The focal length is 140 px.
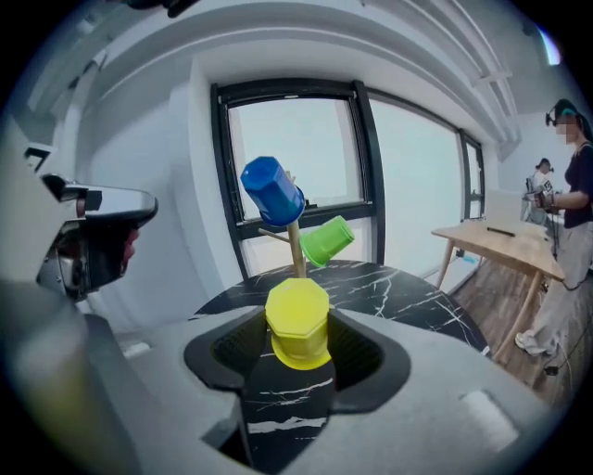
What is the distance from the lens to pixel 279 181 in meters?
0.139

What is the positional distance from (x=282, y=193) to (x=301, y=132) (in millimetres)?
852

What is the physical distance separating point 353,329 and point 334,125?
1.078 m

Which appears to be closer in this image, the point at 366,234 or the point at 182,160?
the point at 182,160

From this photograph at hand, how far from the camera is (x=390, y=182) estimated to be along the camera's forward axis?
0.896m

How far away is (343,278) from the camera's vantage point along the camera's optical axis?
1.582ft

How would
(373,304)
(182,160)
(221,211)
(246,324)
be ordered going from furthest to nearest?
(221,211) → (182,160) → (373,304) → (246,324)

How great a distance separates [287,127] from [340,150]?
0.370 metres

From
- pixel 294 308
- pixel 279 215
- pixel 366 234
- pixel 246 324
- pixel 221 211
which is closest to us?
pixel 246 324

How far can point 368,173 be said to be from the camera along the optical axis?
80.9 centimetres

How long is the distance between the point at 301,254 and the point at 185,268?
1.696 ft

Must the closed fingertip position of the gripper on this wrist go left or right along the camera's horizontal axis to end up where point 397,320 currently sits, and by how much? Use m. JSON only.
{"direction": "right", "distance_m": 0.243}

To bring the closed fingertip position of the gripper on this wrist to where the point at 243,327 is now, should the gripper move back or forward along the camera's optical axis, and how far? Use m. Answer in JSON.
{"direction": "back", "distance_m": 0.032}

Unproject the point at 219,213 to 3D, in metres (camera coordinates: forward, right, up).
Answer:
(0.611, -0.379, 0.114)

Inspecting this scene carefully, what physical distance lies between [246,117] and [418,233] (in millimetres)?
1643

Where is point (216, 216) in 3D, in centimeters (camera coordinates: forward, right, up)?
(57.2, -36.9, 9.5)

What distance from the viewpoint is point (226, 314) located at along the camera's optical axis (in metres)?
0.082

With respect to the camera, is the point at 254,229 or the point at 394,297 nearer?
the point at 394,297

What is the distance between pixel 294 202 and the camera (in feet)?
0.585

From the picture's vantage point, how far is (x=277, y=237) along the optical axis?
26.9cm

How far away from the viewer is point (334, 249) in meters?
0.220

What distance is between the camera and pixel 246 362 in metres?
0.074

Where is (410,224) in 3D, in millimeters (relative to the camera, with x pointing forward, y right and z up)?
(1023, 978, 111)

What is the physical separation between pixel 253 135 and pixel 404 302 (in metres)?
1.048

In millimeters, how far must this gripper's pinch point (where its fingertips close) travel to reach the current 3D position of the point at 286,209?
114

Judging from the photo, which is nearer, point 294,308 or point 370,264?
point 294,308

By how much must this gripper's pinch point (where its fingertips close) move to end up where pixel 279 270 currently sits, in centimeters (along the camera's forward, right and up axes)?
(51.9, -8.0, -9.7)
